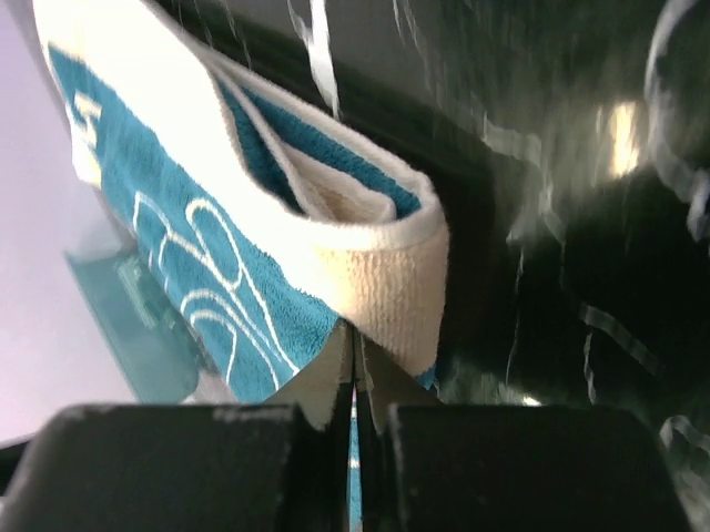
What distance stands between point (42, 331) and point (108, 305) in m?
0.354

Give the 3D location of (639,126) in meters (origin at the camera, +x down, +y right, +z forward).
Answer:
(-0.022, 0.042, 0.065)

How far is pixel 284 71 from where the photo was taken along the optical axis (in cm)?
13.4

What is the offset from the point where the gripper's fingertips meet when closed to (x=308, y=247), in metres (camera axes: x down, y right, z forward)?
(-0.025, -0.012, -0.034)

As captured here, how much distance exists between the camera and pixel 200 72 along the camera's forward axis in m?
0.147

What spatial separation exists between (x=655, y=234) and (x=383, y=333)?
0.219ft

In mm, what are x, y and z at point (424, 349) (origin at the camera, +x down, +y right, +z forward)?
(22, 18, 123)

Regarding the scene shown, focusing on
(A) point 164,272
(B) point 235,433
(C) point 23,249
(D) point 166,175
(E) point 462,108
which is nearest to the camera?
(B) point 235,433

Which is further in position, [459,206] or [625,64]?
[459,206]

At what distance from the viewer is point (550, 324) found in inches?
3.65

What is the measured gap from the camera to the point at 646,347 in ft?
0.256

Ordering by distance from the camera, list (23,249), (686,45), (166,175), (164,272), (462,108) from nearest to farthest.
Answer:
(686,45) → (462,108) → (166,175) → (164,272) → (23,249)

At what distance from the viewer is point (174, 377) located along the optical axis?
544mm

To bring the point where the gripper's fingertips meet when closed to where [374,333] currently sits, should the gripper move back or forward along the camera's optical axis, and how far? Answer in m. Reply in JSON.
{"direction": "back", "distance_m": 0.032}

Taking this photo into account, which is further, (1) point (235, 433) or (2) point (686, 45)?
(2) point (686, 45)

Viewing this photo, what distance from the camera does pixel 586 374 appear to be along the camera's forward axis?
0.091 metres

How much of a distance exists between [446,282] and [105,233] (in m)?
0.794

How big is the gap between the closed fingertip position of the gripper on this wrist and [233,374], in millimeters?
126

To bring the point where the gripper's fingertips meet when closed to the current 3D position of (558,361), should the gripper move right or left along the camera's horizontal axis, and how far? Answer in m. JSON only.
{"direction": "right", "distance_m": 0.046}

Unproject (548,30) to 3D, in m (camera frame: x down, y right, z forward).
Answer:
(-0.039, 0.031, 0.069)

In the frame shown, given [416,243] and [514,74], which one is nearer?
[514,74]

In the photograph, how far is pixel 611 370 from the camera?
0.280ft

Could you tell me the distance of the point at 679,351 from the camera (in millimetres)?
74

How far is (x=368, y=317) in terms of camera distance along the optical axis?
0.115m

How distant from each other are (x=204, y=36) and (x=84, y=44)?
0.104 metres

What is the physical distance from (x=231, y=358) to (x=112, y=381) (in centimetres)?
68.8
